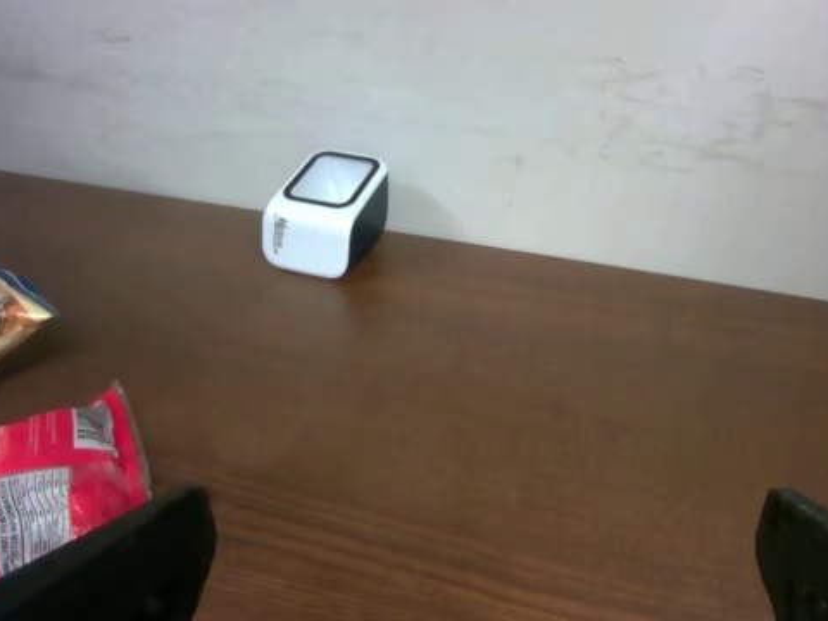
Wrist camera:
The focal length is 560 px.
Looking at the image, how far left or right of the fingertips is the red pack near [42, 475] (mm)? A rough figure will do. Digits only. Use signs: + is right.
-198
How far forward along the tool axis does the red pack near [42, 475] sit relative to the gripper's fingertips (mm)? A rough figure will do. Digits only.
121
